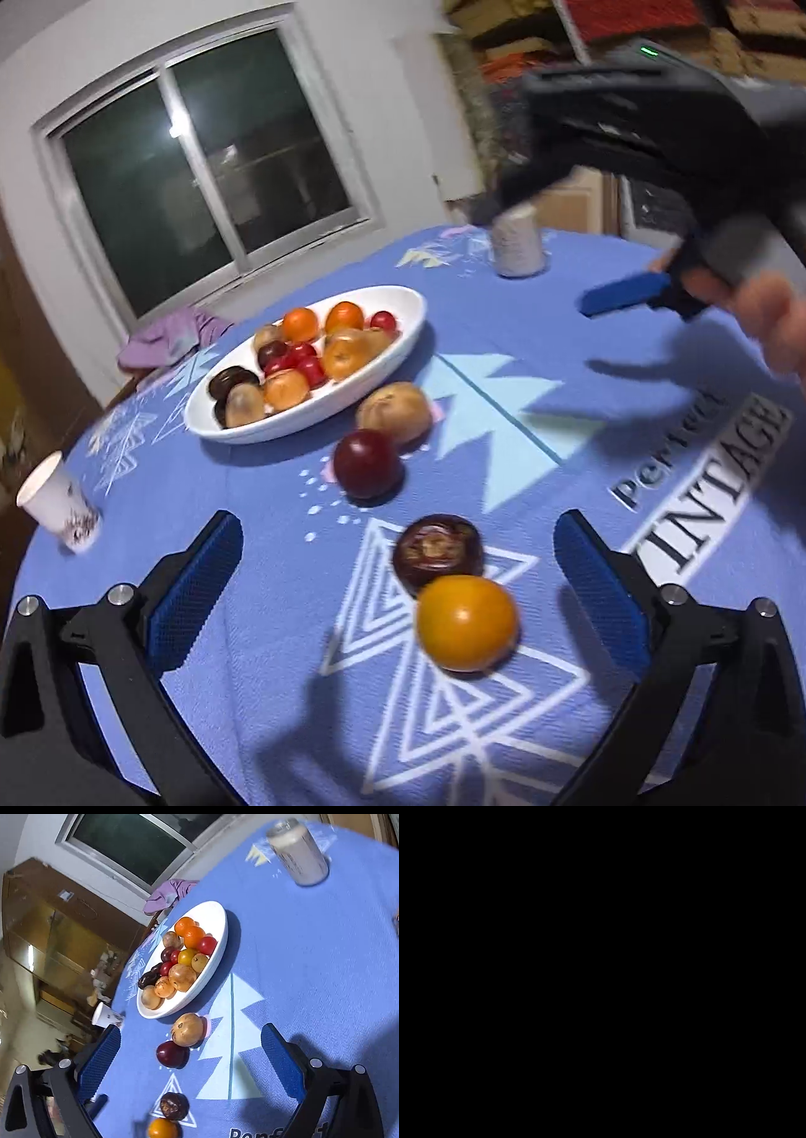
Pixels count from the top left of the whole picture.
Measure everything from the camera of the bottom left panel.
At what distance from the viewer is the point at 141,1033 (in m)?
0.362

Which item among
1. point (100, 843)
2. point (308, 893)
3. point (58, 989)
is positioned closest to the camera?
point (308, 893)

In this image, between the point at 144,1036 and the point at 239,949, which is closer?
the point at 239,949

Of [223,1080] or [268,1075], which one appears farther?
[223,1080]

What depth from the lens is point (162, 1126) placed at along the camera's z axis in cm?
15.8

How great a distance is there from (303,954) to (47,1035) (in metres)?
4.996

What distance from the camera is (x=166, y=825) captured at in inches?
39.43

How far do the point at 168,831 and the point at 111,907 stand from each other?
812mm

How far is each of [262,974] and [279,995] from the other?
0.130 ft

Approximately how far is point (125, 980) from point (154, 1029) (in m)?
0.422

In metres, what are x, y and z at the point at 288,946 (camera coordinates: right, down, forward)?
(0.105, -0.035, 0.193)

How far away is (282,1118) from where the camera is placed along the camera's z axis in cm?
10.3

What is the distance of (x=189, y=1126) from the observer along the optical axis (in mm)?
160

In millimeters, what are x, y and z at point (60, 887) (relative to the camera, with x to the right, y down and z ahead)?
(-1123, -725, 1007)

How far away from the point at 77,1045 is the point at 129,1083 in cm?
439.5

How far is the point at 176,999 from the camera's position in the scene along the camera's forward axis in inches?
12.10

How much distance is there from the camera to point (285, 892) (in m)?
0.233

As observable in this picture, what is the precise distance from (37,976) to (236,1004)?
2.421m

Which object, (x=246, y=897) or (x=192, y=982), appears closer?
(x=192, y=982)

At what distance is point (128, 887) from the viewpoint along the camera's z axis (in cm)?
132.2

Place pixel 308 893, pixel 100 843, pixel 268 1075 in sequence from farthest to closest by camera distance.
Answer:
pixel 100 843
pixel 308 893
pixel 268 1075

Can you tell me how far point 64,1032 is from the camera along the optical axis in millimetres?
3453

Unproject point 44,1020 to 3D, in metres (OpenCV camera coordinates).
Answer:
(-3.831, 1.132, 3.140)
